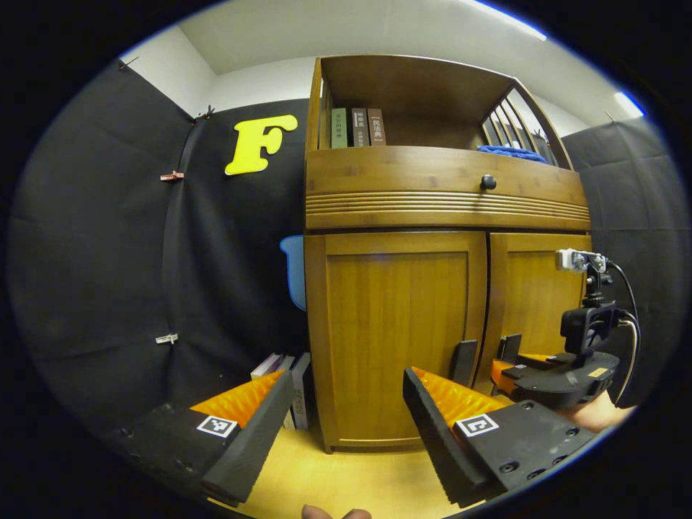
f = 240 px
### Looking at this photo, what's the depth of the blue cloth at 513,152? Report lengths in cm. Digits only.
37.9

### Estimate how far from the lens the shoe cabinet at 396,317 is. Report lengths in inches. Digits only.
13.4

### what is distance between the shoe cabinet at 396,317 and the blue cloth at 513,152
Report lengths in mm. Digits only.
502

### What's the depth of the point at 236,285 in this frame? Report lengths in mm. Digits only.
791

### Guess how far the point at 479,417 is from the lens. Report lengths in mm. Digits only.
62

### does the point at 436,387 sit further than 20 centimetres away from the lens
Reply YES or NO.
NO

